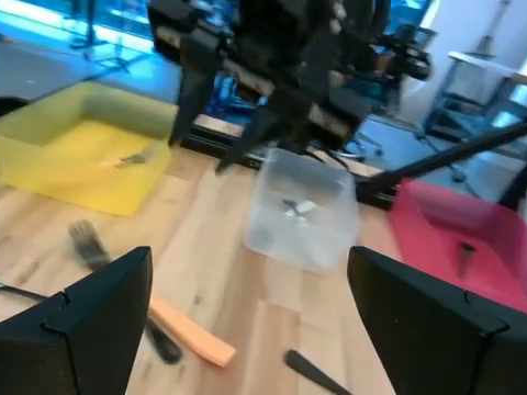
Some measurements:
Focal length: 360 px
Moving forward 6 cm along where it's aimed, does the hand stay short of the handle at (167,349)? Answer in JSON. Answer: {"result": true}
Please report the left/right offset of the handle at (167,349) from the gripper. (in cm) Answer in JSON. Use signs: + is right. Answer: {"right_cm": -5.3}
